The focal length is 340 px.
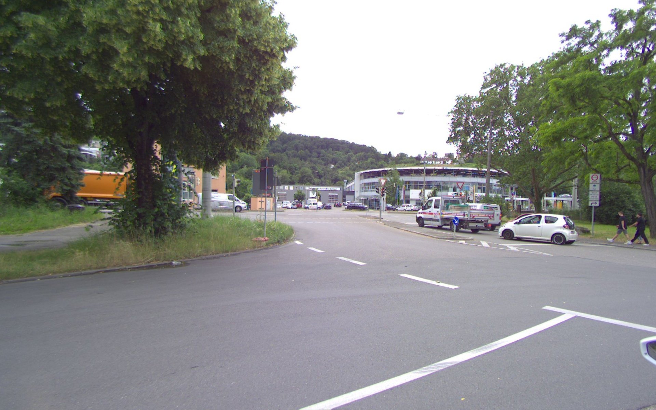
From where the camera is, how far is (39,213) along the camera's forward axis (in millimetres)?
18421

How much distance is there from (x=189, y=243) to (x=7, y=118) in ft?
62.5

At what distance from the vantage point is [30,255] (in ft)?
28.8

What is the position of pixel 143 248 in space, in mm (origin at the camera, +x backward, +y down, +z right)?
(-9061, 1057, -5044)

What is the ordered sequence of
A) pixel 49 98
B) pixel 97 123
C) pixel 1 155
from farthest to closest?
1. pixel 1 155
2. pixel 97 123
3. pixel 49 98

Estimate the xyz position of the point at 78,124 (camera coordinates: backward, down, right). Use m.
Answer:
(-11.84, -2.79, -8.87)

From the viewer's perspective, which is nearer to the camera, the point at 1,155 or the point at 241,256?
the point at 241,256

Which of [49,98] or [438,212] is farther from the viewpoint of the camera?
[438,212]

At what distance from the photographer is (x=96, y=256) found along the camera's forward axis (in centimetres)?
833

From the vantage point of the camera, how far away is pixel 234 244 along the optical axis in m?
11.5

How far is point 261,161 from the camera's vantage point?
14318mm

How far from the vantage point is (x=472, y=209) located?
69.3ft

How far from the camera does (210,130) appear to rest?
1251 centimetres

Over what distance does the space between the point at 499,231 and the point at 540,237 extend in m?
1.93

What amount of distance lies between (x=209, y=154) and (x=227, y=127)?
51.8 inches

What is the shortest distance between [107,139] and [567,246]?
55.4 feet

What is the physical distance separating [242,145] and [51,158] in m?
15.3

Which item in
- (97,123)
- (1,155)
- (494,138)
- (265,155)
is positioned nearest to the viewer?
(97,123)

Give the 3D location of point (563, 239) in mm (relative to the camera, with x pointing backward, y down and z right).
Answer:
(-17103, 1573, 11856)

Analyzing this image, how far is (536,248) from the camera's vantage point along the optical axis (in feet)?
41.2

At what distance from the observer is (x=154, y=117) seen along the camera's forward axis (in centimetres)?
997

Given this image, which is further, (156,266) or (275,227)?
(275,227)

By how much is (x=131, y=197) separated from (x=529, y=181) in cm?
4189
